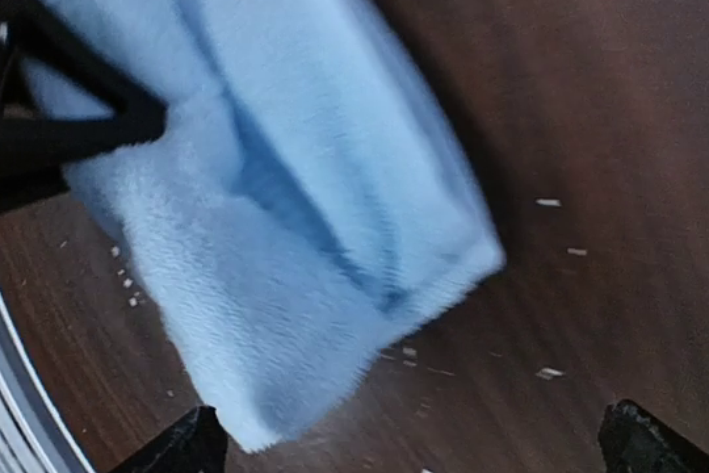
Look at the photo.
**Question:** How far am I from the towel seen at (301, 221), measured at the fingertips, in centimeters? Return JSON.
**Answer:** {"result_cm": 7.9}

